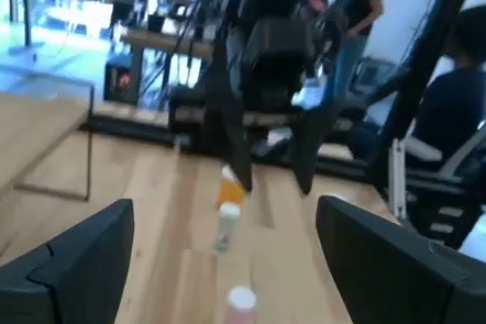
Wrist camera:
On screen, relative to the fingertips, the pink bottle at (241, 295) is lower.
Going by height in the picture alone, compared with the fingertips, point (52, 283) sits lower.
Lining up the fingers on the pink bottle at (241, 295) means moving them 3.5 cm right and 18.7 cm down.
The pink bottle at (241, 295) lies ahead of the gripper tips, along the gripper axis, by 17.2 cm.
